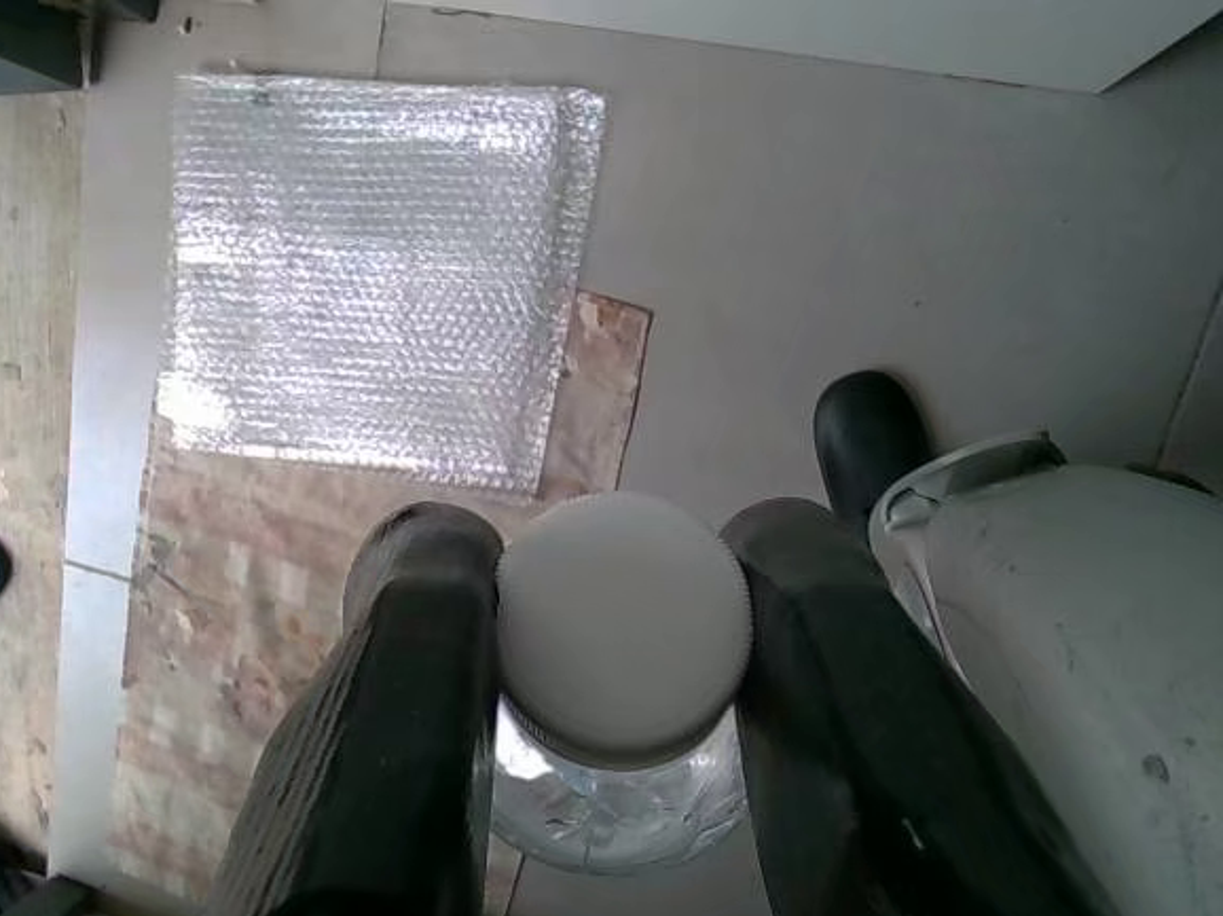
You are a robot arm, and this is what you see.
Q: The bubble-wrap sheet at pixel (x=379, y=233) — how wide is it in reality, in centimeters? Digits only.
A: 31.4
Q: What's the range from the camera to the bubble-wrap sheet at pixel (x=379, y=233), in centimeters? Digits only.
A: 62.5
